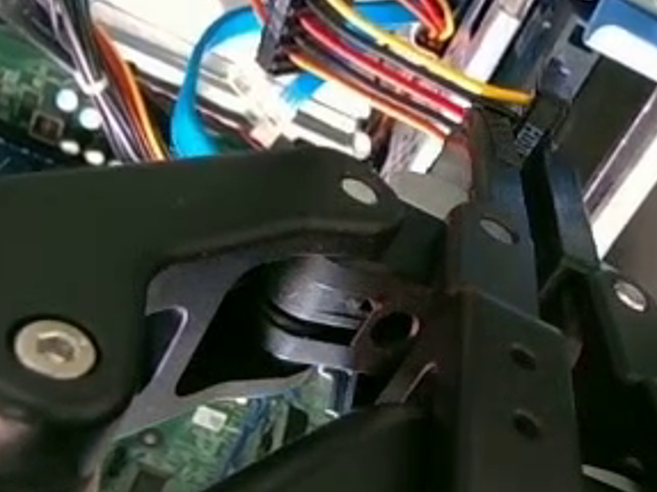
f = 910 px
**I'd like the distance from the camera to the multicoloured power connector at column 365, row 37.
(A) 9.8 centimetres
(B) 16.4 centimetres**
(B) 16.4 centimetres

**What's the distance between pixel column 271, row 177 and the multicoloured power connector at column 365, row 37?
(A) 2.8 centimetres
(B) 6.2 centimetres
(C) 1.9 centimetres
(D) 4.2 centimetres**
(B) 6.2 centimetres

**Depth estimate for pixel column 163, row 149, please.
(A) 28.3 centimetres
(B) 15.6 centimetres**
(A) 28.3 centimetres

**How far does the camera sit from pixel column 271, row 177?
(A) 3.3 centimetres
(B) 6.0 centimetres
(C) 20.4 centimetres
(D) 11.1 centimetres**
(D) 11.1 centimetres

**Judging from the image, how far is pixel column 127, row 175 from pixel column 564, row 321?
(A) 6.3 centimetres
(B) 13.2 centimetres
(C) 9.1 centimetres
(D) 4.3 centimetres**
(A) 6.3 centimetres

**I'd like the distance from the camera to pixel column 564, row 321.
(A) 6.2 centimetres
(B) 3.1 centimetres
(C) 1.6 centimetres
(D) 12.5 centimetres**
(D) 12.5 centimetres

**how much deeper in the frame is pixel column 523, row 1 than pixel column 424, row 369
(A) 17.2 centimetres
(B) 10.9 centimetres
(C) 6.9 centimetres
(D) 4.4 centimetres**
(C) 6.9 centimetres

**As seen in the photo, which lies farther from the camera: pixel column 127, row 175 or pixel column 635, row 26?
(A) pixel column 127, row 175
(B) pixel column 635, row 26**
(B) pixel column 635, row 26

